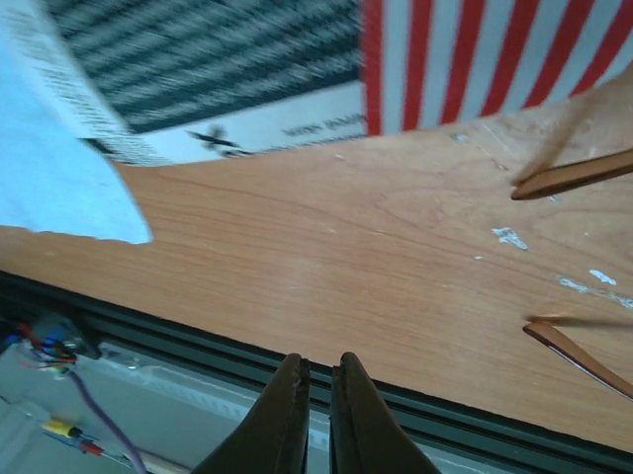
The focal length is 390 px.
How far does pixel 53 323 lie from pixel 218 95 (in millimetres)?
304

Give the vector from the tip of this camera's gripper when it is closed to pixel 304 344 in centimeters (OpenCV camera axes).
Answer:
(-0.8, 3.1, 12.8)

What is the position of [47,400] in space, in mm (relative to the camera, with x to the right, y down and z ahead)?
(-401, 248, 573)

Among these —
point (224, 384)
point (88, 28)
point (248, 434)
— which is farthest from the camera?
point (224, 384)

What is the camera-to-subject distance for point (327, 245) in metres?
0.162

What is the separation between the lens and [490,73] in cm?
7.3

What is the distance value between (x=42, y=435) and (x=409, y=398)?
74.4cm

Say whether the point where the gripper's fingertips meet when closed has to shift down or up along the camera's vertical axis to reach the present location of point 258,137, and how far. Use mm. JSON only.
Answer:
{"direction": "up", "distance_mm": 56}

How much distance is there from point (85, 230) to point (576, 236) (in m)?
0.232

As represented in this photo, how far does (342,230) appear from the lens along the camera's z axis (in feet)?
0.506

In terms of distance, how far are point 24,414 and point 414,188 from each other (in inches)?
31.44

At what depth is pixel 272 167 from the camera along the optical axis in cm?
14.4

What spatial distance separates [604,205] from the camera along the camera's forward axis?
114mm

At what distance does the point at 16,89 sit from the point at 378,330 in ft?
0.627

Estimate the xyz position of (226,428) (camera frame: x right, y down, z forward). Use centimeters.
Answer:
(-8.7, 18.8, 37.4)

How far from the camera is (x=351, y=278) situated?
0.172 meters

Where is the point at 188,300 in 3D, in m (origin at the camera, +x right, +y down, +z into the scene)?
(-0.077, 0.040, 0.233)

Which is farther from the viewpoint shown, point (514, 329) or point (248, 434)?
point (514, 329)

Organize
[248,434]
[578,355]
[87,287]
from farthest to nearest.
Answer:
[87,287] > [578,355] > [248,434]

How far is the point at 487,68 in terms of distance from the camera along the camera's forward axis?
0.237 ft

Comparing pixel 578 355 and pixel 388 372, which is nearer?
pixel 578 355

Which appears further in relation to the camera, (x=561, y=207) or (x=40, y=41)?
(x=561, y=207)

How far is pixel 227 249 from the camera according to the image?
0.186 meters

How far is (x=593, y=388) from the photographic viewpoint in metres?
0.171

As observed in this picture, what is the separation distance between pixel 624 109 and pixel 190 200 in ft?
0.505

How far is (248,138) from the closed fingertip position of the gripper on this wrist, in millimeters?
59

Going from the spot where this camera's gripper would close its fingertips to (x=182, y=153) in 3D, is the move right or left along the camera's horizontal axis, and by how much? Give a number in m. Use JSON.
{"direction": "left", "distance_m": 0.039}
